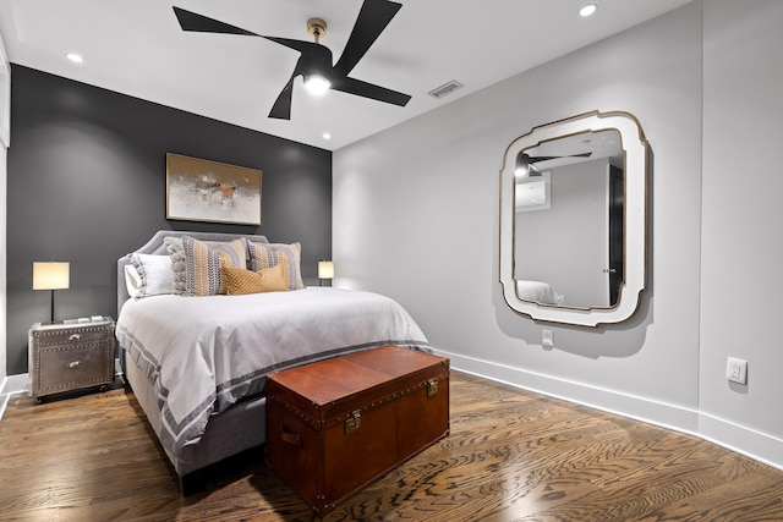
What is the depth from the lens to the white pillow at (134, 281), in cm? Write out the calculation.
Edge pixels: (131, 264), (135, 298)
True span across the view ≈ 28.5 cm
Span in the image = √((135 − 131)² + (298 − 264)²) = 34 px
Focal length ≈ 350 px
Distance = focal length × true span / span in the image = 350 × 28.5 / 34 = 293.4 cm
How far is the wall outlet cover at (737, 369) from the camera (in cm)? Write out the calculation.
Edge pixels: (736, 357), (736, 383)
True span across the view ≈ 13.8 cm
Span in the image = 383 − 357 = 26 px
Distance = focal length × true span / span in the image = 350 × 13.8 / 26 = 185.8 cm
